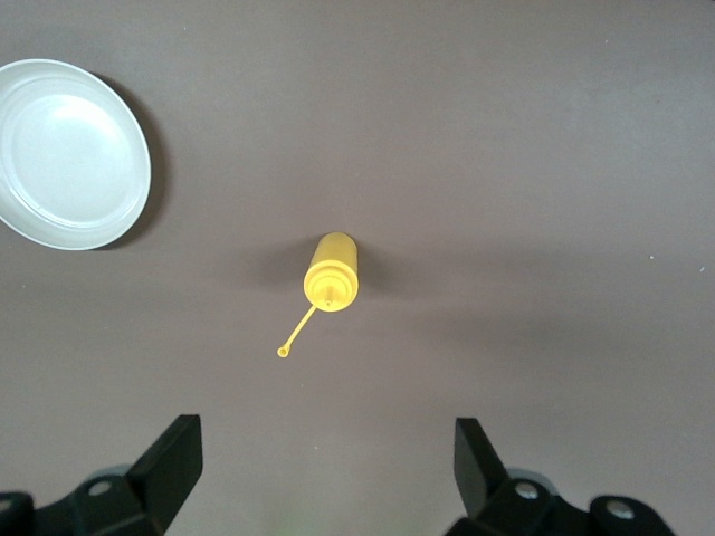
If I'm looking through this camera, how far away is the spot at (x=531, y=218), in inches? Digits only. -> 19.3
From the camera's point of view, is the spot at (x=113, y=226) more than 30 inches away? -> No
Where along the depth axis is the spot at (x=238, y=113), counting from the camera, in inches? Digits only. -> 18.4
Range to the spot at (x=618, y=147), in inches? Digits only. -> 18.5
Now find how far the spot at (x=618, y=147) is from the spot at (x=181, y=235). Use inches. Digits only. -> 19.8
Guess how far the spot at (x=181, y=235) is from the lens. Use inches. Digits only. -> 19.9
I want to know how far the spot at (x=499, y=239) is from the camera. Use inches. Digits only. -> 19.6
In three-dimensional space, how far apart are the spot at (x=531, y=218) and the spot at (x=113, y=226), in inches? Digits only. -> 18.8
